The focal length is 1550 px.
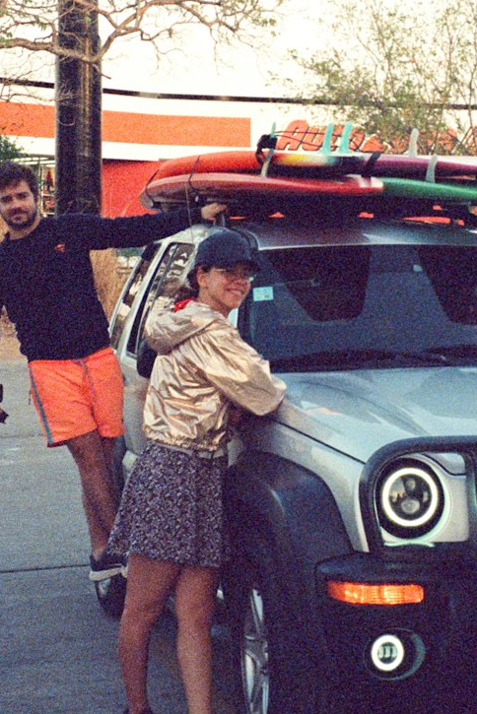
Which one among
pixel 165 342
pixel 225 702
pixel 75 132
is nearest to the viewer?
pixel 165 342

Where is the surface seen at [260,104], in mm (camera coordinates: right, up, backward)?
(671, 7786, -47542)

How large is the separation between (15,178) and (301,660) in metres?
2.84

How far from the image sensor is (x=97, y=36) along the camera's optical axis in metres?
20.7

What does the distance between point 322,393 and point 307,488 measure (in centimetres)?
49

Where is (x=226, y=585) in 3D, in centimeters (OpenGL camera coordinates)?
(-4, -76, -528)

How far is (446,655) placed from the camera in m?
4.33

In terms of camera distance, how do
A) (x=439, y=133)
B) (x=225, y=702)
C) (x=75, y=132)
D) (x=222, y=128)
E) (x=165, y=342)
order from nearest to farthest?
(x=165, y=342)
(x=225, y=702)
(x=75, y=132)
(x=439, y=133)
(x=222, y=128)

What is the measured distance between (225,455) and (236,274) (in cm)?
59

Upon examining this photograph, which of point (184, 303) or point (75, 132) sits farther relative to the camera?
point (75, 132)

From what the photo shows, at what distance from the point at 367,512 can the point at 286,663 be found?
0.55 meters

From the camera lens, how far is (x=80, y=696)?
19.8 feet

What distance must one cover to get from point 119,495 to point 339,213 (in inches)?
71.2

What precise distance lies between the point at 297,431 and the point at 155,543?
568 millimetres

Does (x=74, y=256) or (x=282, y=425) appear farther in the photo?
(x=74, y=256)

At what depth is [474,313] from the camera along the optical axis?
5.81m

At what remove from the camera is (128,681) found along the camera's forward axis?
5.26 metres

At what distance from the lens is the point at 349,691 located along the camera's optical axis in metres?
4.43

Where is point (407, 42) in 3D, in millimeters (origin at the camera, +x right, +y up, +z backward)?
(2570, 4788, -23284)

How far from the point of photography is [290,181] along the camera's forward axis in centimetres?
584

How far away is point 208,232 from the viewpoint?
20.3ft

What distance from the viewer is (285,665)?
463cm
